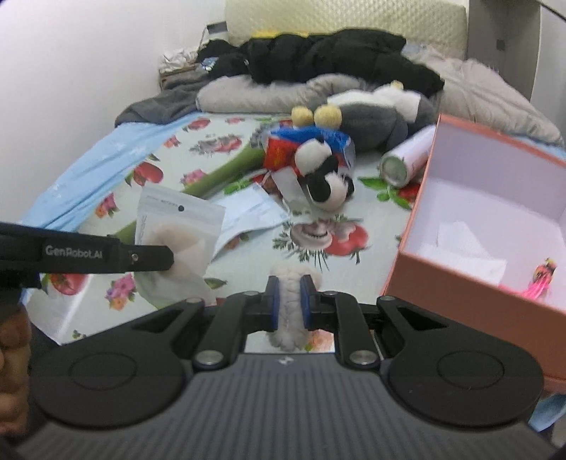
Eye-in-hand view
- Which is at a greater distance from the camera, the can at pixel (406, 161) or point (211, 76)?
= point (211, 76)
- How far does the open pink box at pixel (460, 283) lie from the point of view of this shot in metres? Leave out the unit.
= 0.139
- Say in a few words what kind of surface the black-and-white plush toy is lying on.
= On a patterned fabric cover
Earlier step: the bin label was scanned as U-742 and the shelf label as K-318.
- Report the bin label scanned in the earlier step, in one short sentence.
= The bin label was U-742.
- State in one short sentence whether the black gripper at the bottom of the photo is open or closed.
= The gripper is open.
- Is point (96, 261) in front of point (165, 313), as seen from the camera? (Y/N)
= N
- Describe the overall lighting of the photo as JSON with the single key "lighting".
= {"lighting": "bright and even"}
